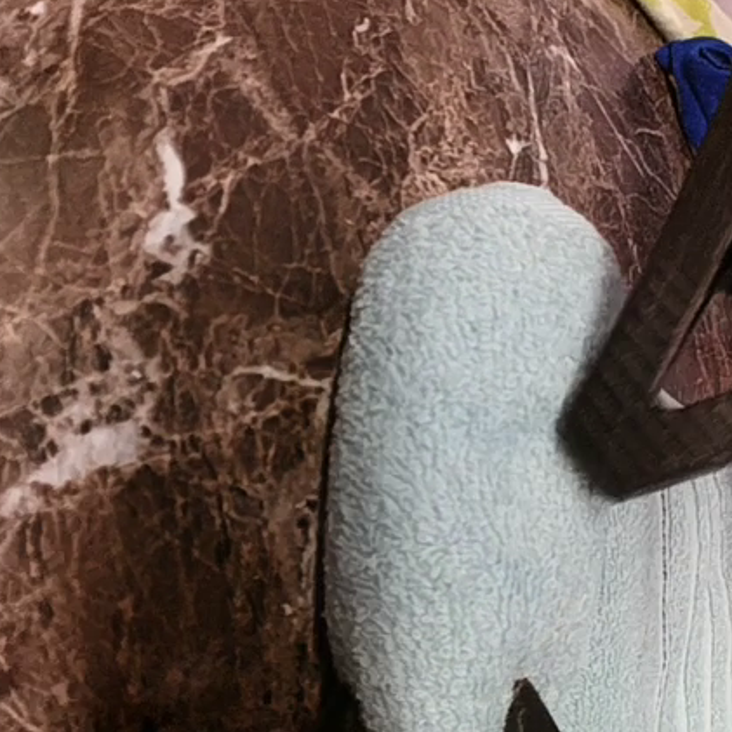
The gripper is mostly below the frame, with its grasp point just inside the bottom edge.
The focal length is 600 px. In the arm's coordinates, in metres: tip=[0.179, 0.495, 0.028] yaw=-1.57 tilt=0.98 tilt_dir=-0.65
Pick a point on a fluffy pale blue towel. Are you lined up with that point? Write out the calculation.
Fluffy pale blue towel: at (484, 571)
Where the gripper would land if lowered vertically: (432, 708)
Offset right in the picture ≈ -0.007 m, ignoring height (the point only appears right of the landing spot because of the viewpoint)
Offset up in the picture ≈ 0.025 m
Picture right, in the arm's axes = (cos(yaw), sin(yaw)) = (cos(-1.57), sin(-1.57)) = (0.001, -1.000)
Picture up, in the arm's axes = (-sin(yaw), cos(yaw)) = (1.000, 0.001)
Move = offset right * picture right + offset up * picture up = -0.007 * (0.001, -1.000) + 0.025 * (1.000, 0.001) = (0.025, 0.007) m
New position = tip + move = (0.179, 0.495) + (0.025, 0.007) = (0.204, 0.502) m
Length of the move = sqrt(0.025^2 + 0.007^2) = 0.026 m
Lined up (within 0.02 m)? 0.026 >= 0.02, so no
